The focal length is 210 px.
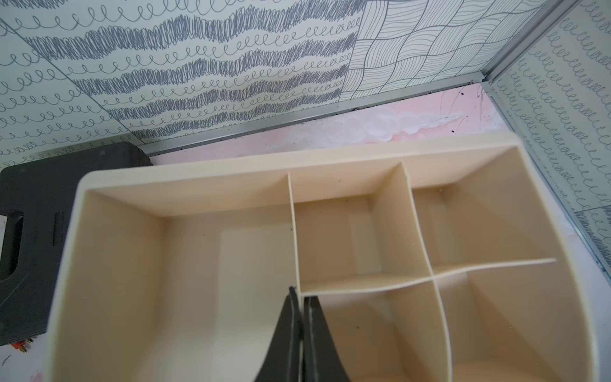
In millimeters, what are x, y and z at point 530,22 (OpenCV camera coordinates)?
(458, -304, 426)

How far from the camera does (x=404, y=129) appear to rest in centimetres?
44.8

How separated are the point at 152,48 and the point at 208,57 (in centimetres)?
6.7

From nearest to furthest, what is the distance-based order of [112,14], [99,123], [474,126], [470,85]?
[112,14] → [99,123] → [474,126] → [470,85]

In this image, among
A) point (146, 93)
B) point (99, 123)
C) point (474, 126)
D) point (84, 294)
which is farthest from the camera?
point (474, 126)

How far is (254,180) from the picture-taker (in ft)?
0.37

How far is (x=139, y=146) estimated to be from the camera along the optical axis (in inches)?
16.80

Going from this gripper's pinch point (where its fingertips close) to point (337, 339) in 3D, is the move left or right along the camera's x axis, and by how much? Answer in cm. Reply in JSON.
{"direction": "right", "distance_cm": 2.1}

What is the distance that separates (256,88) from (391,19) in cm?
24.0

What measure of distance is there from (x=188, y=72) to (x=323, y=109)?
0.859 ft

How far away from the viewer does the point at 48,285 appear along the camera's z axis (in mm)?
270

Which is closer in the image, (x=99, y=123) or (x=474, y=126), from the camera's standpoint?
(x=99, y=123)

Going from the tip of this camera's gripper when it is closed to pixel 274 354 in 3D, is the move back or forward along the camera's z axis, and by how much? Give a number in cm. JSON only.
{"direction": "back", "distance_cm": 3.2}

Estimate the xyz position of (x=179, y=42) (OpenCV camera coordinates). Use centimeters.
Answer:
(-15.9, -17.5, 28.0)

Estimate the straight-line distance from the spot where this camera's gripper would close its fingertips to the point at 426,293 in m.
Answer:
0.06

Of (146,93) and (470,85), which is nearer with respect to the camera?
(146,93)

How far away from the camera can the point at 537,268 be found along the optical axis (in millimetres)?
110

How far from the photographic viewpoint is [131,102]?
13.37 inches

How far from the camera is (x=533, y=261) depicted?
0.341 ft

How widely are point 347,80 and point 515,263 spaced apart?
0.40 m

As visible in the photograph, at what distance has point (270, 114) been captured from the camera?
1.482 feet

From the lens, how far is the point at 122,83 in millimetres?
308

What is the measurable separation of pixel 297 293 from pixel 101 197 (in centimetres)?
10.4

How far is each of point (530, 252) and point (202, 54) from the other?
15.01 inches

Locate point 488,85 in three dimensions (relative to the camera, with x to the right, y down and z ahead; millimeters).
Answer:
(456, -229, 522)

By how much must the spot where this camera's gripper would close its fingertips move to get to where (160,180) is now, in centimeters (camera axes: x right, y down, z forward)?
(-6.8, -5.3, 0.8)

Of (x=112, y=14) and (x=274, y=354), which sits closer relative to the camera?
(x=274, y=354)
